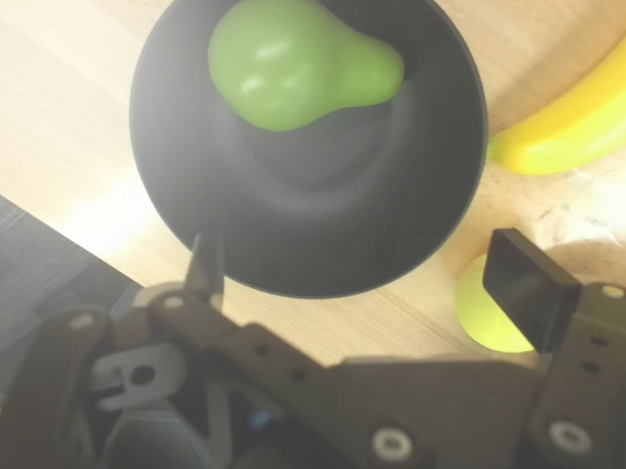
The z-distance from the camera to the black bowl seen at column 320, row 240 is 28.8 cm.
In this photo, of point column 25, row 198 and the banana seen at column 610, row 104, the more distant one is point column 25, row 198.
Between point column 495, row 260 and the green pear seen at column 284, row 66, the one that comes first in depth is point column 495, row 260.
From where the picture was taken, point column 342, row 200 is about 30.1 cm away.
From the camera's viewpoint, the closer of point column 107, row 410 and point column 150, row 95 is point column 107, row 410.
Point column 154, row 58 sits 21.8 cm from the camera.
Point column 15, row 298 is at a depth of 157.9 cm.
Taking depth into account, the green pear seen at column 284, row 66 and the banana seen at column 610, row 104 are 15.2 cm apart.
